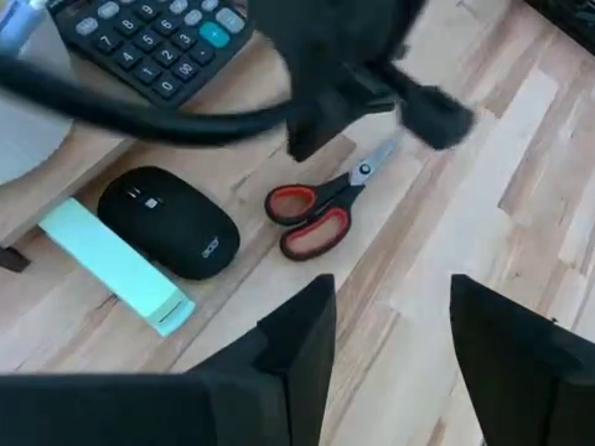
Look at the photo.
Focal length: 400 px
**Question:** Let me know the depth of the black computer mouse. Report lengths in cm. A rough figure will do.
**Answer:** 33 centimetres.

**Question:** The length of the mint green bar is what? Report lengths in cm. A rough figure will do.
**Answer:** 13 centimetres.

